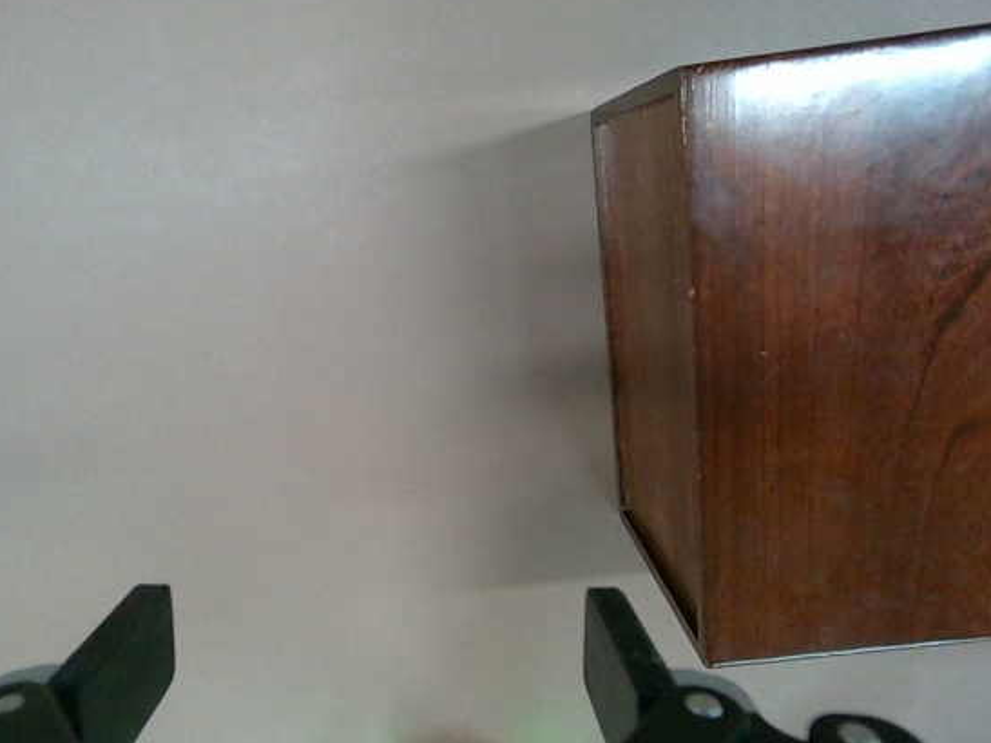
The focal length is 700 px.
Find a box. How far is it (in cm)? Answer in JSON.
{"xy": [798, 202], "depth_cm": 35.7}
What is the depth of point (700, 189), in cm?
35.7
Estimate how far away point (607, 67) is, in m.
0.54
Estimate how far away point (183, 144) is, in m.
0.56
